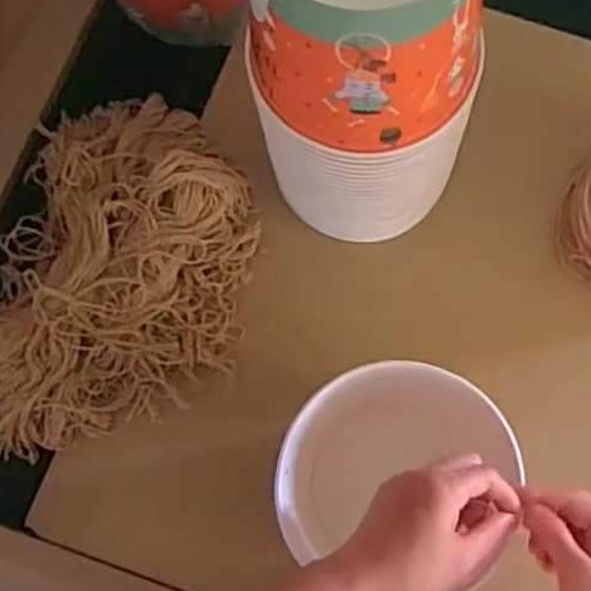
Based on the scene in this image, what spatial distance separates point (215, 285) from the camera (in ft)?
2.136

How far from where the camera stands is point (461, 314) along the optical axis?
2.926 feet

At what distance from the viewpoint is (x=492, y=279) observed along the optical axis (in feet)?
2.893

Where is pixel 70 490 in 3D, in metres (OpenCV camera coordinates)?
(-0.186, 0.165, 0.640)

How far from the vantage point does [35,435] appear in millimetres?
642

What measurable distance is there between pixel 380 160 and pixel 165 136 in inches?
8.68

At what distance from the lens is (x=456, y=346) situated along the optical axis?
2.950ft

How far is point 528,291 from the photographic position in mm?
878

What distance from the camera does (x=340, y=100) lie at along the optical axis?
1.484 feet

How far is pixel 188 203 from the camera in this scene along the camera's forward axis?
23.84 inches

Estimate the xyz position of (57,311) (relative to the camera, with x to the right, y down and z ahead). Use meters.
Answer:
(-0.187, 0.014, 0.616)

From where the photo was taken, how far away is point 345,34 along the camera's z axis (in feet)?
1.304

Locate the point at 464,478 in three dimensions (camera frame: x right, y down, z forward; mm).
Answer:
(104, 112, 439)
